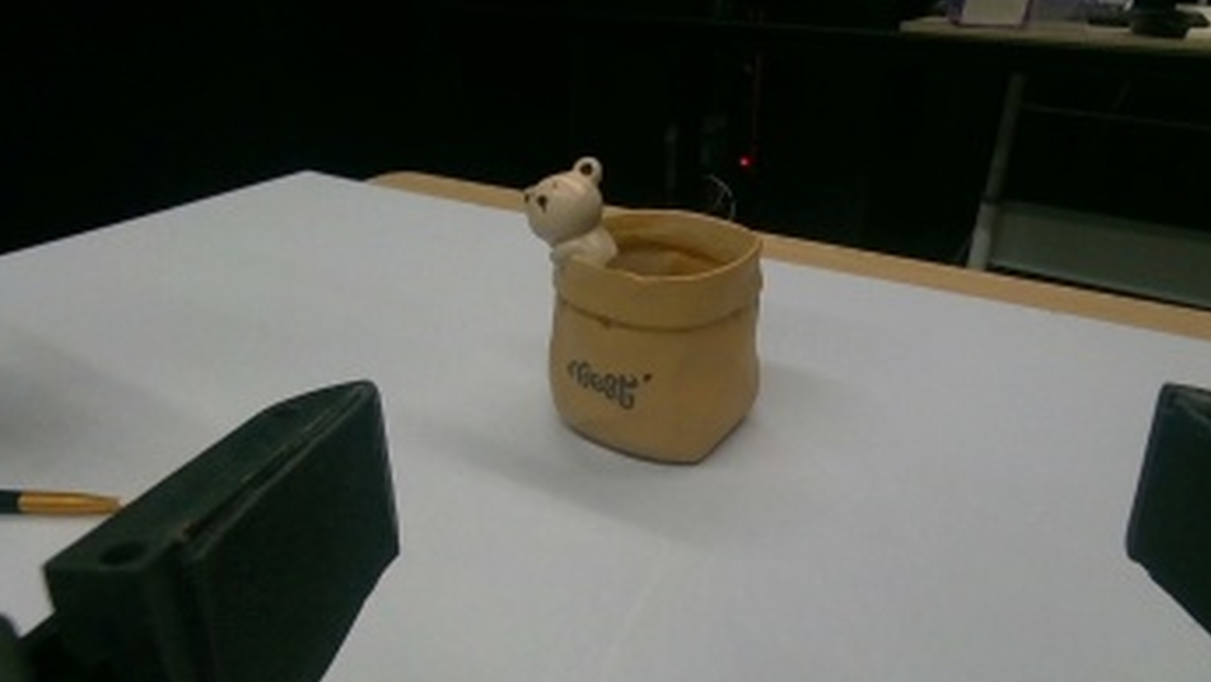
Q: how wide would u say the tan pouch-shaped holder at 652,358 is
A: 7.5 cm
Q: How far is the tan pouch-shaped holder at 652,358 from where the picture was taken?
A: 26.6 cm
